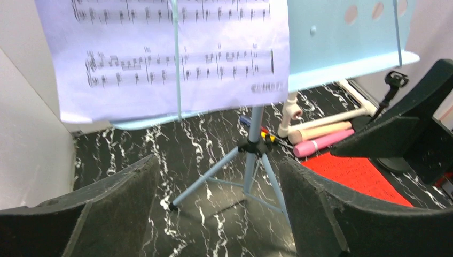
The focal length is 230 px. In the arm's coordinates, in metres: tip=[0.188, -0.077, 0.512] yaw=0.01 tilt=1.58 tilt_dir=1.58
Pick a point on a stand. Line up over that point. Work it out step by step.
Stand: at (252, 145)
Going straight down, the gripper lands: below the image
Offset right in the image ≈ 0.061 m
Offset up in the image ≈ 0.186 m
Image right, in the arm's axes = (cos(yaw), sin(yaw)) = (cos(0.01), sin(0.01)) = (1.000, 0.010)
Image up, in the arm's axes = (-sin(yaw), cos(yaw)) = (-0.010, 1.000)
Move = offset right × image right + offset up × image up = 0.061 × (1.000, 0.010) + 0.186 × (-0.010, 1.000) = (0.059, 0.187) m
New position = tip + move = (0.188, -0.077) + (0.059, 0.187) = (0.247, 0.110) m
Distance to move = √(0.059² + 0.187²) = 0.196 m
Already lined up (within 0.02 m)? 0.196 ≥ 0.02, so no
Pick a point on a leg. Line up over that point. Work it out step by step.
Leg: at (232, 155)
Going straight down, the gripper lands: below the image
Offset right in the image ≈ 0.022 m
Offset up in the image ≈ 0.185 m
Image right, in the arm's axes = (cos(yaw), sin(yaw)) = (cos(0.01), sin(0.01)) = (1.000, 0.010)
Image up, in the arm's axes = (-sin(yaw), cos(yaw)) = (-0.010, 1.000)
Move = offset right × image right + offset up × image up = 0.022 × (1.000, 0.010) + 0.185 × (-0.010, 1.000) = (0.020, 0.185) m
New position = tip + move = (0.188, -0.077) + (0.020, 0.185) = (0.208, 0.108) m
Distance to move = √(0.020² + 0.185²) = 0.186 m
Already lined up (within 0.02 m)? 0.186 ≥ 0.02, so no
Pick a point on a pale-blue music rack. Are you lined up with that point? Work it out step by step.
Pale-blue music rack: at (350, 33)
Going straight down, the gripper lands: below the image
Offset right in the image ≈ 0.157 m
Offset up in the image ≈ 0.186 m
Image right, in the arm's axes = (cos(yaw), sin(yaw)) = (cos(0.01), sin(0.01)) = (1.000, 0.010)
Image up, in the arm's axes = (-sin(yaw), cos(yaw)) = (-0.010, 1.000)
Move = offset right × image right + offset up × image up = 0.157 × (1.000, 0.010) + 0.186 × (-0.010, 1.000) = (0.155, 0.188) m
New position = tip + move = (0.188, -0.077) + (0.155, 0.188) = (0.343, 0.111) m
Distance to move = √(0.155² + 0.188²) = 0.244 m
Lined up (within 0.02 m)? 0.244 ≥ 0.02, so no
